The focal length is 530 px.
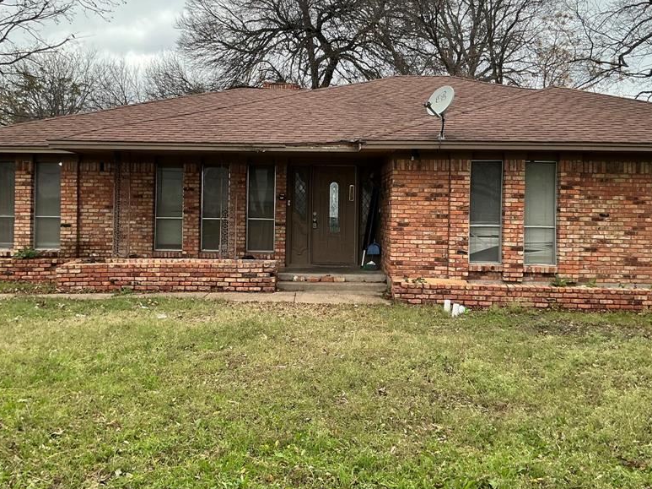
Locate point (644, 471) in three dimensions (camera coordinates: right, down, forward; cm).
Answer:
(193, 137, 332)

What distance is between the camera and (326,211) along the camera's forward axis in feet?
33.6

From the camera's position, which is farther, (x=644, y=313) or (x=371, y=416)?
(x=644, y=313)

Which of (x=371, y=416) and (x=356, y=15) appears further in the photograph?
(x=356, y=15)

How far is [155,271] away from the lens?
8.71 meters

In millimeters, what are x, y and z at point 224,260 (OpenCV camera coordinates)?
(-1760, 270, 9108)

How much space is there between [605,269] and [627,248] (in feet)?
1.59

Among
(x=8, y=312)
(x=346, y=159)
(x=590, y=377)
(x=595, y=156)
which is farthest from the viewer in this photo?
(x=346, y=159)

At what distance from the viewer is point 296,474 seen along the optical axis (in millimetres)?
3198

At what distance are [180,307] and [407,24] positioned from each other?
2051 cm

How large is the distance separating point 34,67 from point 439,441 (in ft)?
71.0

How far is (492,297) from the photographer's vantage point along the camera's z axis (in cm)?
793

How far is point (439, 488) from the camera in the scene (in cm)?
310

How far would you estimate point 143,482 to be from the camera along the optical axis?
3073mm

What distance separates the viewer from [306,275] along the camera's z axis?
929 cm

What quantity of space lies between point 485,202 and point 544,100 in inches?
132

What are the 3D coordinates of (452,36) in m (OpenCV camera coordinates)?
(6.03, -9.90, 24.65)

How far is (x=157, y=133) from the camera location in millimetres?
8886

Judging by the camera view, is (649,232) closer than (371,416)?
No

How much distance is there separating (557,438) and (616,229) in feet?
19.4

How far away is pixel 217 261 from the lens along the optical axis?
350 inches

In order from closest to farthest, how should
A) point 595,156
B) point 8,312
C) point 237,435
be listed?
point 237,435
point 8,312
point 595,156

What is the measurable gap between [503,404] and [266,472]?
2.04m
